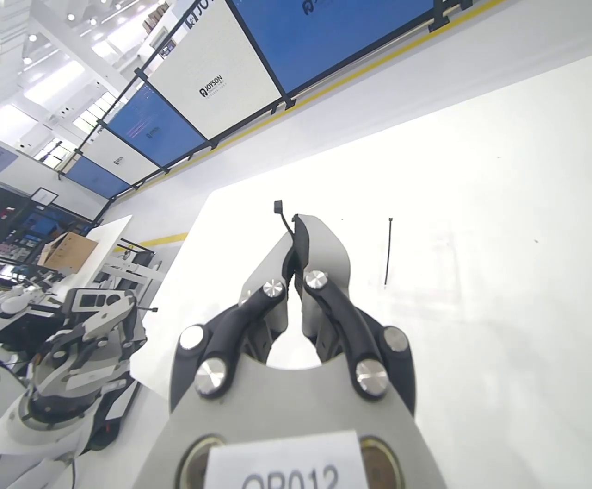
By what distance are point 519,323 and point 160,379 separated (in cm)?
59.2

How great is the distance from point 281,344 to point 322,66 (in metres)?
2.424

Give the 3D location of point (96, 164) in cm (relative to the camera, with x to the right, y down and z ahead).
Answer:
(-342.1, -115.4, 343.1)

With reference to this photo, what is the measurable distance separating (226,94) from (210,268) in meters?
2.480

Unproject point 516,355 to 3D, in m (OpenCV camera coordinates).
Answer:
(0.206, 0.117, 0.199)

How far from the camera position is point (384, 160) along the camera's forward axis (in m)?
0.411

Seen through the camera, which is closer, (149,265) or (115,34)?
(149,265)

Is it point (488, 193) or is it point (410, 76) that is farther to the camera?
point (410, 76)

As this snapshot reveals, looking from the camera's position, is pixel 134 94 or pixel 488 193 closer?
pixel 488 193

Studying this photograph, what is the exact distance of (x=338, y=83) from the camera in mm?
1941

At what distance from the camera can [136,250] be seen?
7.180ft

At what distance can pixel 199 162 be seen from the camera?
110.40 inches

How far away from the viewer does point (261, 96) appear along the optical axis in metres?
2.283

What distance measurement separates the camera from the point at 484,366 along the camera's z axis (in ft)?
0.675

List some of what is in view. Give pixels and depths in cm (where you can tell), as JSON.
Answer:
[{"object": "black zip tie", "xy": [282, 216]}, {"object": "cardboard box", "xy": [64, 247], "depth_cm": 126.1}]

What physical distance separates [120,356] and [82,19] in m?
6.560

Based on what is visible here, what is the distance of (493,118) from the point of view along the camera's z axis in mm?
335

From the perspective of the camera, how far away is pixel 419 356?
0.771 feet
